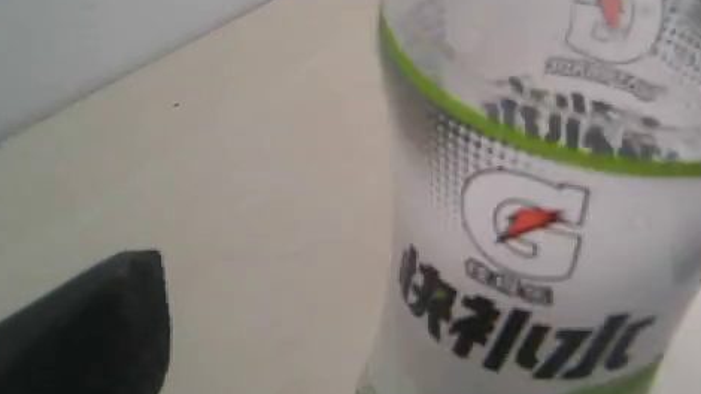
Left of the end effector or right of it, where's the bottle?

Right

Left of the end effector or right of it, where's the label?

Right

